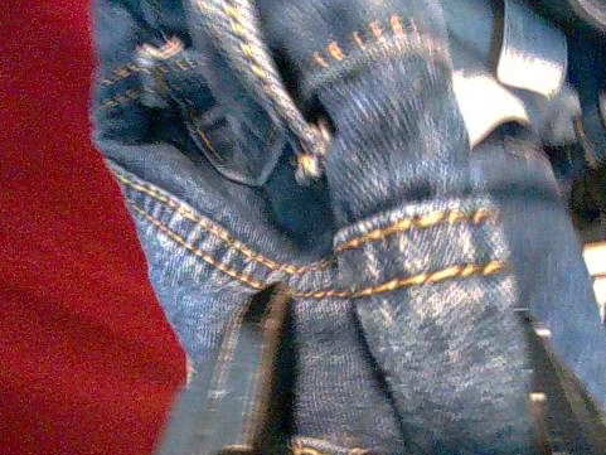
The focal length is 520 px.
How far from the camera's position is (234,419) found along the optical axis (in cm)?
7.3

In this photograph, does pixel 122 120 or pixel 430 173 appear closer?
pixel 430 173

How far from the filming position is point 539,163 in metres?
0.176

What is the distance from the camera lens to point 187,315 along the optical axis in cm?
13.1

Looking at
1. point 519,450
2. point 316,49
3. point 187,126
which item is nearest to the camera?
point 519,450

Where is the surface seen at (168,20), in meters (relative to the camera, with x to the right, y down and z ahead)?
(-0.037, -0.057, 0.143)

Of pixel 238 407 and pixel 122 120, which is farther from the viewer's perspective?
pixel 122 120

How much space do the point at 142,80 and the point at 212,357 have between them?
0.323 ft

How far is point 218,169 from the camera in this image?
0.132 metres

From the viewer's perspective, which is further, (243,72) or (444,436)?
(243,72)

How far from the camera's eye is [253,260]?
4.76 inches

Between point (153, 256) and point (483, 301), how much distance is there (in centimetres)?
9.2

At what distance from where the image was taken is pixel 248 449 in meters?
0.069

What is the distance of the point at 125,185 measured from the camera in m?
0.144

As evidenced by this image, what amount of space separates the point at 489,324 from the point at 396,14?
62mm

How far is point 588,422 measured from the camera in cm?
6.5

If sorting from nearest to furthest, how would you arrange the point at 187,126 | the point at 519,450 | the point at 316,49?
the point at 519,450 → the point at 316,49 → the point at 187,126

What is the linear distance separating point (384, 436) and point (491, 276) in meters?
0.033

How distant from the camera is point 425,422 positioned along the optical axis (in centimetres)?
8.1

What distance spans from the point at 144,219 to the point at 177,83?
0.041 metres

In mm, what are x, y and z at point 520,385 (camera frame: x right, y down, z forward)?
(31, 22, 69)

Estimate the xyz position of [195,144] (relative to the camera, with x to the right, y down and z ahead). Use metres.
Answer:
(-0.028, -0.022, 0.137)

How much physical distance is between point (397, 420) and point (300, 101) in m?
0.064
